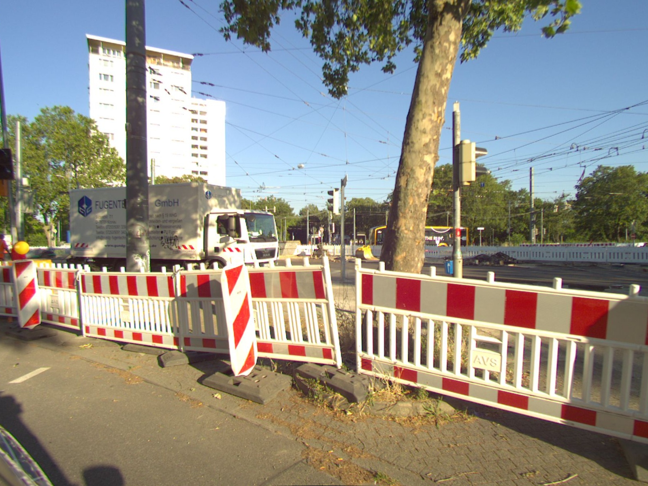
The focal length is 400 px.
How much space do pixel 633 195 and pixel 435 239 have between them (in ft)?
121

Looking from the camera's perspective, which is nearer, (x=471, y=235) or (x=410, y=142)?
(x=410, y=142)

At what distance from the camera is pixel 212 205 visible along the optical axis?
14094 millimetres

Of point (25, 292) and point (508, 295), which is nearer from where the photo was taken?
point (508, 295)

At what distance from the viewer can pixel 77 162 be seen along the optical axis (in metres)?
50.8

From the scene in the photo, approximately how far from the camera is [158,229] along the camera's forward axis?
45.6 ft

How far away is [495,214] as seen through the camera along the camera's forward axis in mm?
75084

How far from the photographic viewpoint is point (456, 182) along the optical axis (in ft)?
248

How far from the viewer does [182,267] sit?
45.2 feet

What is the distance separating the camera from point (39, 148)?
171 ft

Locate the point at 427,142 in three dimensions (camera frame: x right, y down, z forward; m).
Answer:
(1.04, -0.98, 4.06)

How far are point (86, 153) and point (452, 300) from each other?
172ft

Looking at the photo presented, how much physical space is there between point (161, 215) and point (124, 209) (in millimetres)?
1702

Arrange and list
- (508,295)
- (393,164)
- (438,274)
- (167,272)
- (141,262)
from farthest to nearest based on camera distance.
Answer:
(438,274)
(167,272)
(141,262)
(393,164)
(508,295)

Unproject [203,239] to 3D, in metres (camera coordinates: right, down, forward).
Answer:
(-3.99, -0.13, 13.44)

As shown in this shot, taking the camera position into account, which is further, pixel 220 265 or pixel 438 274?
pixel 438 274

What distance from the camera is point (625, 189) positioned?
205 ft

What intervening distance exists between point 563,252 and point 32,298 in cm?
2846

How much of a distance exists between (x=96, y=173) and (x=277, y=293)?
48.9 metres

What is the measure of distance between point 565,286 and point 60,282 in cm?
1344

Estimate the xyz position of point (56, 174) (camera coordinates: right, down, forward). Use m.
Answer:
(-34.40, -8.55, 52.18)

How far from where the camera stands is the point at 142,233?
12.4 meters

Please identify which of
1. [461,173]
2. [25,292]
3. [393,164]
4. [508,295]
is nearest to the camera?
[508,295]
